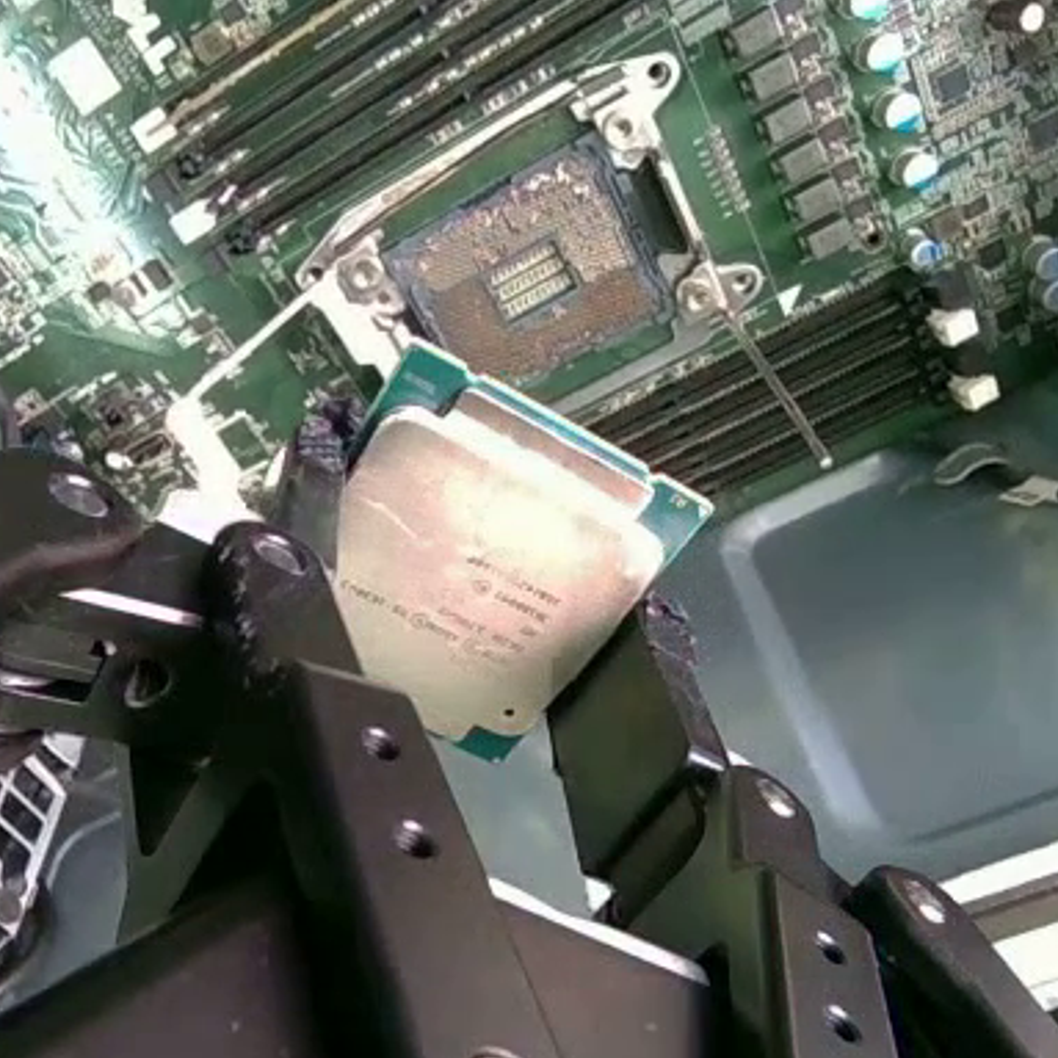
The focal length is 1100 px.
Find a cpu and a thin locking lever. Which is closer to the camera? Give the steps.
Cpu: at (484, 584), depth ~ 14.6 cm
Thin locking lever: at (774, 388), depth ~ 29.2 cm
Depths: 14.6 < 29.2
Closer to the camera: cpu
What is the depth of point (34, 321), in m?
0.287
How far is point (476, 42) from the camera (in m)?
0.246
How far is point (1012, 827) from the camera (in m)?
0.202
